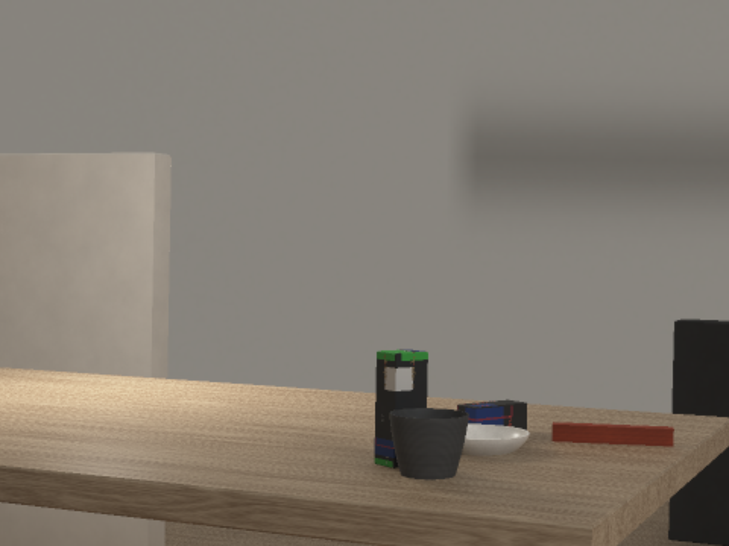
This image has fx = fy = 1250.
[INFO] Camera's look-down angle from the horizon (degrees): 1 deg
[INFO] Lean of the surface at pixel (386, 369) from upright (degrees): 0 deg
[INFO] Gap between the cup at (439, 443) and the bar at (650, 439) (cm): 18.8 cm
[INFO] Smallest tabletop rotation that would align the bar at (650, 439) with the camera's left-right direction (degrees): 12 deg
